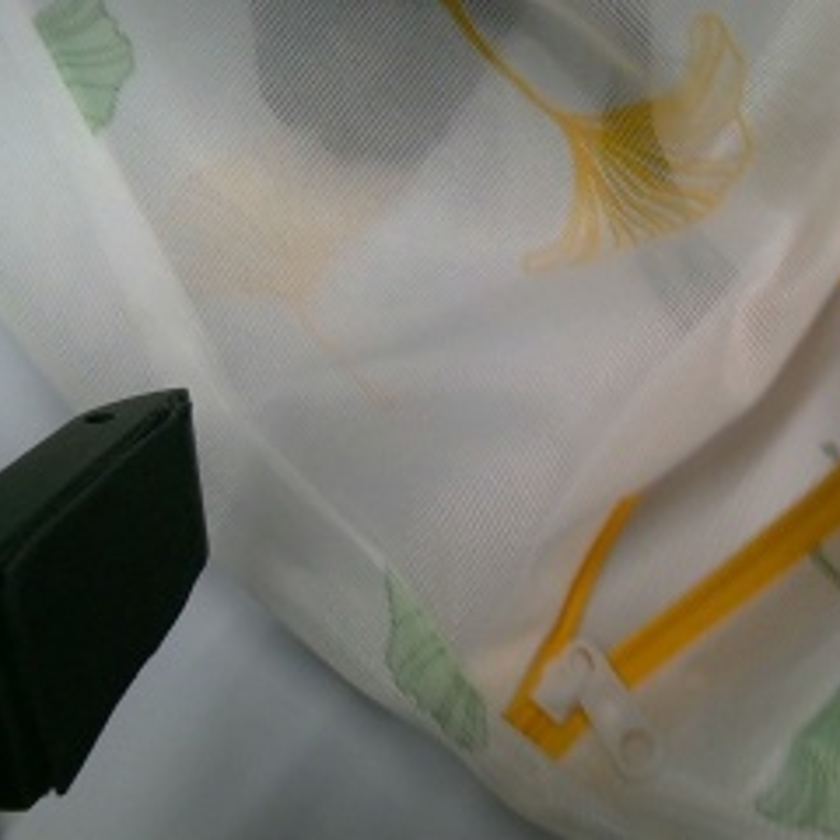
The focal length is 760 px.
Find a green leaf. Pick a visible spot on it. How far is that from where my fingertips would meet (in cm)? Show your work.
Where the fingertips would meet: at (569, 470), depth ≈ 11.4 cm
Green leaf: at (428, 677), depth ≈ 10.0 cm
Ahead = object depth - fingertip depth = 10.0 - 11.4 = -1.4 cm
Right of the fingertips ≈ -2.0 cm
Down from the fingertips ≈ 2.6 cm
Straight-line distance = √(ahead² + right² + down²) = √((-1.4)² + (-2.0)² + 2.6²) = 3.6 cm
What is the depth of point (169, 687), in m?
0.115
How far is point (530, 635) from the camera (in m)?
0.103
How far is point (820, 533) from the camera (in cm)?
11.3
